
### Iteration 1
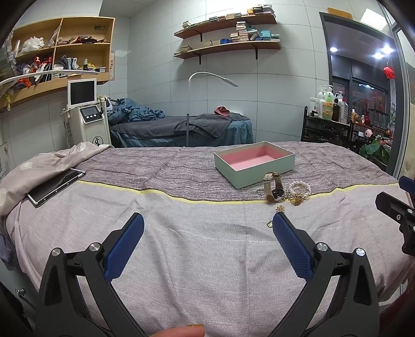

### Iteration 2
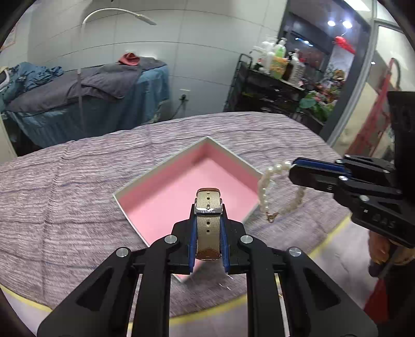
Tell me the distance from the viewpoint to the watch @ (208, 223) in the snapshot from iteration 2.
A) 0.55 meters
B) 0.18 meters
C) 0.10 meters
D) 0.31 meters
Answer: C) 0.10 meters
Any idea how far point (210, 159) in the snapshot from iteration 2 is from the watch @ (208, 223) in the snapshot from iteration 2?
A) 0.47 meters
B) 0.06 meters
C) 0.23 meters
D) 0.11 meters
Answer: C) 0.23 meters
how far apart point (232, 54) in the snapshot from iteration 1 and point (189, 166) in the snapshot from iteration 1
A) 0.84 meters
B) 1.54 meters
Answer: B) 1.54 meters
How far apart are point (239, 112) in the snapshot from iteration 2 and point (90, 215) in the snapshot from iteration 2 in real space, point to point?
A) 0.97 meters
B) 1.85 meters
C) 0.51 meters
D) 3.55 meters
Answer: C) 0.51 meters
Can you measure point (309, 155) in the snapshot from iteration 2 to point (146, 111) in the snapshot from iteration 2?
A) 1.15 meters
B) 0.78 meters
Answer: B) 0.78 meters
